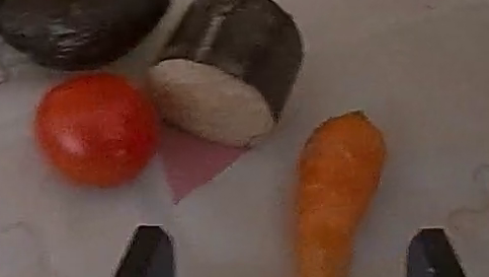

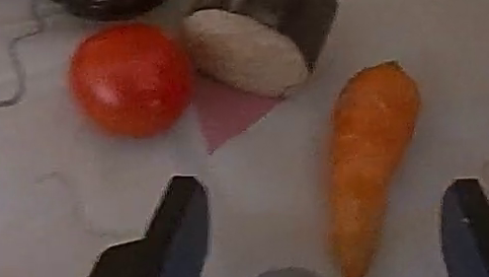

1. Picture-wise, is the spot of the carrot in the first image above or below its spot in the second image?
below
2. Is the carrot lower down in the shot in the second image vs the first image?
no
